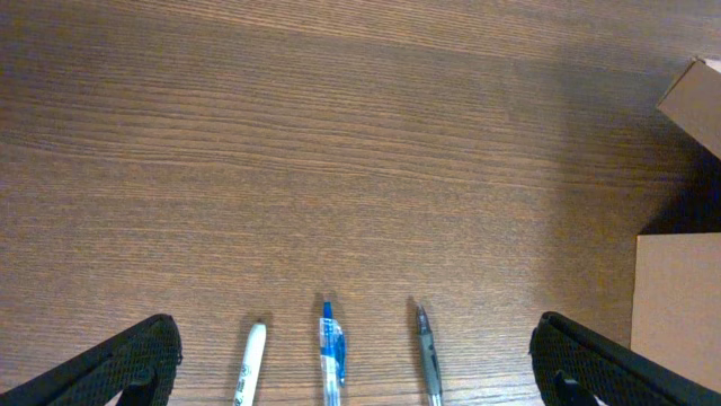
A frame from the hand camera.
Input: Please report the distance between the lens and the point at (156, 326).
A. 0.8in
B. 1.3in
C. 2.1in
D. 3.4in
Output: D.
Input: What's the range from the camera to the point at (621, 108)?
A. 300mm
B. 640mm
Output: A.
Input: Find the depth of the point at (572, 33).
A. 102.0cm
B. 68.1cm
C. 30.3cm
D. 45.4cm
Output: C.
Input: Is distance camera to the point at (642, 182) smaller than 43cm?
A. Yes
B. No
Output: A.
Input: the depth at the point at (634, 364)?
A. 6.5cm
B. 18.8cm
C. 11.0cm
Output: A.
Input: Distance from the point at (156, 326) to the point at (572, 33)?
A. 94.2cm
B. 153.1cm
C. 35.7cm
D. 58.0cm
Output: C.
